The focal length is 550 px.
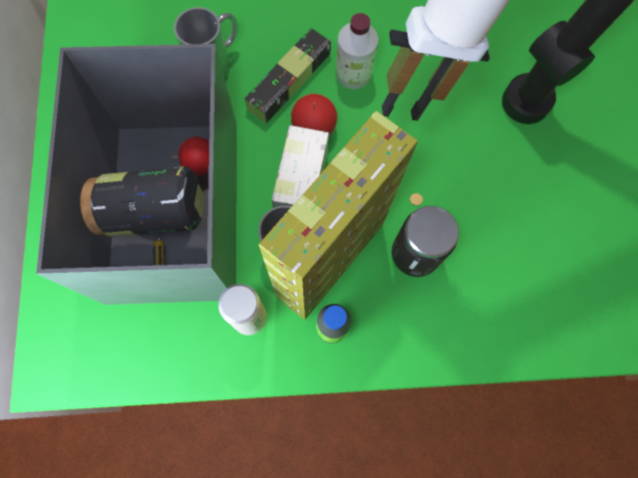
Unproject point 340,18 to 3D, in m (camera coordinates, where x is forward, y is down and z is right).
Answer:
(0.993, -0.397, 0.038)

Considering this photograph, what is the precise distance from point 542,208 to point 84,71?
72.3cm

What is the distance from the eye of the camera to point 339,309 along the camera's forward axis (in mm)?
732

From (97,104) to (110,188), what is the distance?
0.190 meters

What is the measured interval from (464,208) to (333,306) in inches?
11.97

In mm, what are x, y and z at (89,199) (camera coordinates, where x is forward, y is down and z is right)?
(715, -51, -297)

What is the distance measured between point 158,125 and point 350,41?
0.343 meters

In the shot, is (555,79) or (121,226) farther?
(555,79)

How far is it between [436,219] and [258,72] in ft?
1.397

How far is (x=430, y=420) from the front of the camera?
5.313ft

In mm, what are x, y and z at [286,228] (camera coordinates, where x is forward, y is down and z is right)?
(564, -11, -33)

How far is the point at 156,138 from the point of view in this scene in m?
0.919

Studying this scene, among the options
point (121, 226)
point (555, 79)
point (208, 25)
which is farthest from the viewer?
point (208, 25)

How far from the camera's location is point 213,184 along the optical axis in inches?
26.51

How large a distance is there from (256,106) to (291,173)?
0.153m

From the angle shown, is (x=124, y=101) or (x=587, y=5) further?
(x=124, y=101)

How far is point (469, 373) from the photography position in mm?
823

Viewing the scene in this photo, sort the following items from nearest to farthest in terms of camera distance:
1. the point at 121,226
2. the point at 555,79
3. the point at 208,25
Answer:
the point at 121,226 < the point at 555,79 < the point at 208,25

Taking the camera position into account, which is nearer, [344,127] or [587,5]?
[587,5]

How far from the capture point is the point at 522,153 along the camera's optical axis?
92.4 cm

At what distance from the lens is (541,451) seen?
160.0 centimetres

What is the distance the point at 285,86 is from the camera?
911mm

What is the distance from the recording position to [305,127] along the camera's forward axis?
2.858ft
